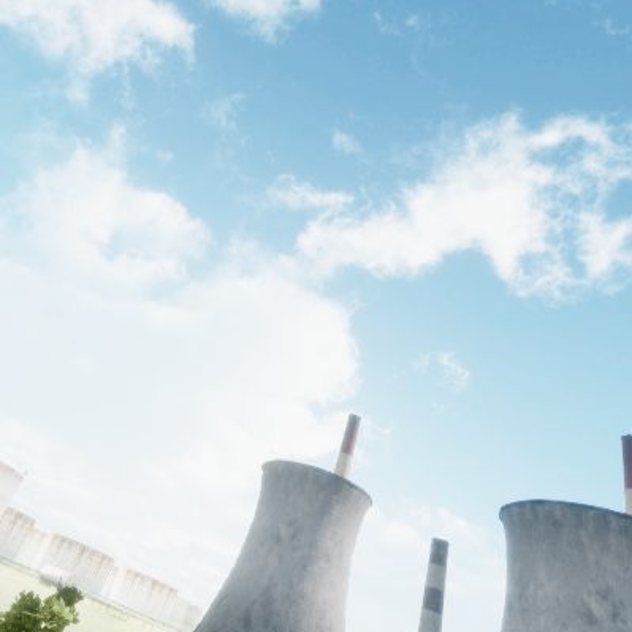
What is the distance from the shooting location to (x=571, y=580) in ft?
261

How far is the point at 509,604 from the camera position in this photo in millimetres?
84948

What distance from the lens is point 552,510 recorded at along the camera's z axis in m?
84.9

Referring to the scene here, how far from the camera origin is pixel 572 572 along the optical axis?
3148 inches

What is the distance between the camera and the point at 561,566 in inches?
3189

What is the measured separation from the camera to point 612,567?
79.3 meters

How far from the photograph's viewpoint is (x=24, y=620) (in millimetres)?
21398

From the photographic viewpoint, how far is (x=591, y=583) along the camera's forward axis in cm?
7852

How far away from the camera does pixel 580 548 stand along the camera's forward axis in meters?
81.1
